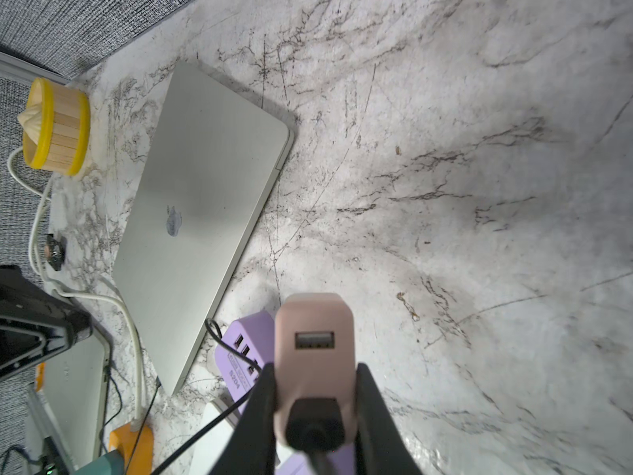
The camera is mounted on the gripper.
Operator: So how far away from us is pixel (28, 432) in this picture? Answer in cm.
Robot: 64.5
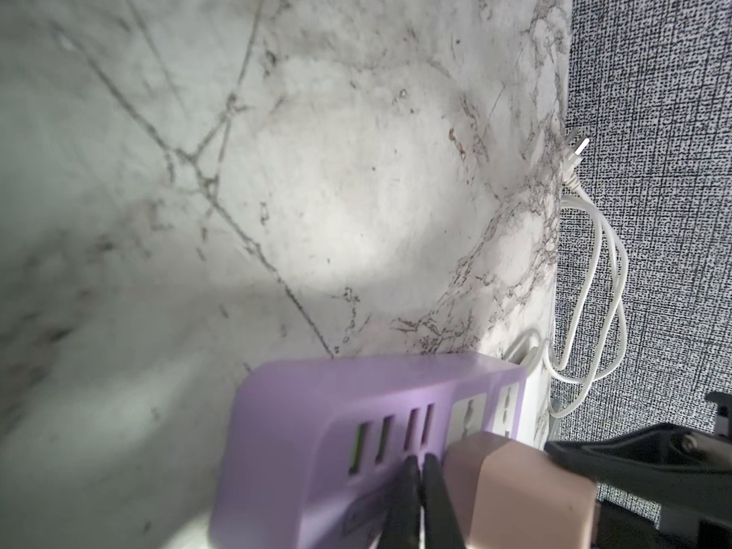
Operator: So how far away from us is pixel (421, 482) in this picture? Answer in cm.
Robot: 8.0
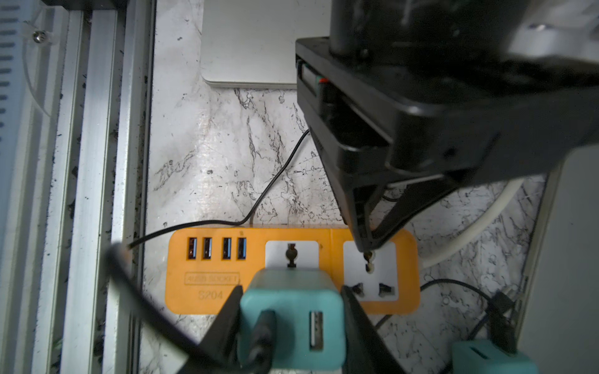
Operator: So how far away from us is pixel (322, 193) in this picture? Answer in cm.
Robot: 16.9
